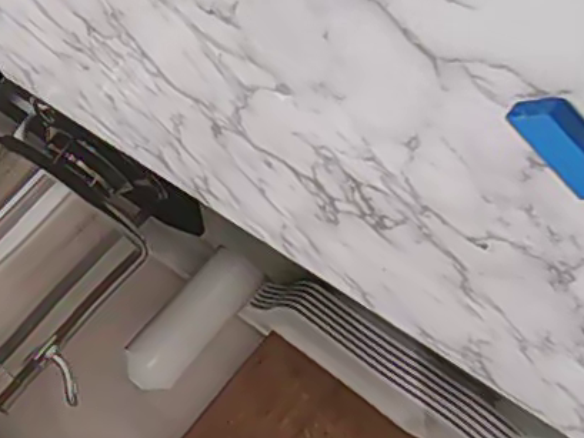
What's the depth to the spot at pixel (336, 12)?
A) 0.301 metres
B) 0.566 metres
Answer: A
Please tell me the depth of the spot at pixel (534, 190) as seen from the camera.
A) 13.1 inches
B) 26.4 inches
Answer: A
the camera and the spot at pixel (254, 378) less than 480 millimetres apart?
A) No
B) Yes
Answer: A
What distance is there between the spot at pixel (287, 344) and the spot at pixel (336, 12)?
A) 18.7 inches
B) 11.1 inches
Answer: A
